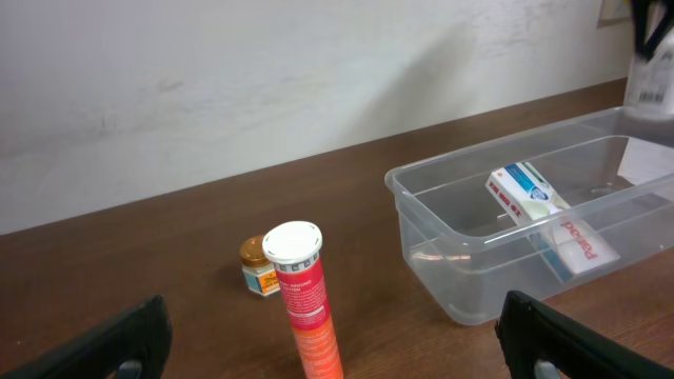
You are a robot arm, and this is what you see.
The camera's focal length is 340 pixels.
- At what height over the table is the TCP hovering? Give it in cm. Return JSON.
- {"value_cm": 17.8}
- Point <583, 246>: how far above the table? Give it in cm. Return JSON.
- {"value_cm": 4.5}
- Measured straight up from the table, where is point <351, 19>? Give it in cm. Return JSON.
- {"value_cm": 22.0}
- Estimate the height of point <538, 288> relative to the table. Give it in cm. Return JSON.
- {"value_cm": 1.7}
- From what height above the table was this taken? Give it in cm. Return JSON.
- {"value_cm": 25.3}
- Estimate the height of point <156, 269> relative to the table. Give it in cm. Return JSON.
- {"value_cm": 0.0}
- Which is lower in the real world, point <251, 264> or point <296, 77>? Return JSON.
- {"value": "point <251, 264>"}
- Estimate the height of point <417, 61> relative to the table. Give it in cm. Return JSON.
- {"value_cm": 13.0}
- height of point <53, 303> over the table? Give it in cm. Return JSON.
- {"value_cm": 0.0}
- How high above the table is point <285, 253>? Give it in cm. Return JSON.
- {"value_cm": 14.3}
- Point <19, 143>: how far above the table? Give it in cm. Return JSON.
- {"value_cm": 13.7}
